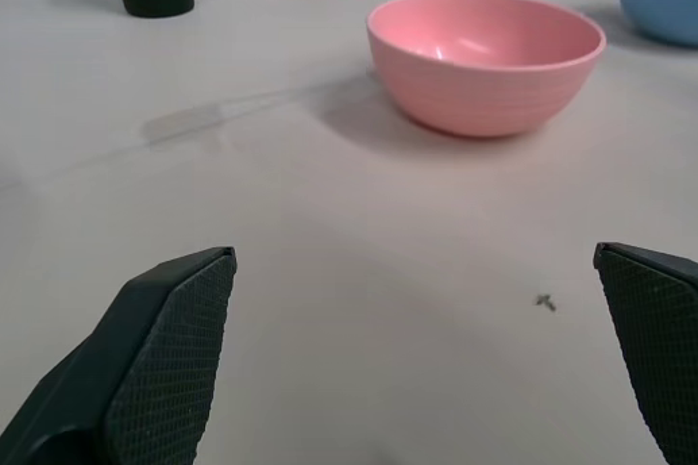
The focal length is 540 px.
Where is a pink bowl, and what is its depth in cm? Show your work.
Location: (438, 60)
Edges: (376, 64), (594, 64)
Apparent span = 594 - 376 = 218 px
Real span: about 11.3 cm
Depth = focal length * real span / apparent span = 540 * 11.3 / 218 = 28.0 cm
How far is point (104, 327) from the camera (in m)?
0.07
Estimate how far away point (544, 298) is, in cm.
20.8
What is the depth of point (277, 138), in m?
0.32
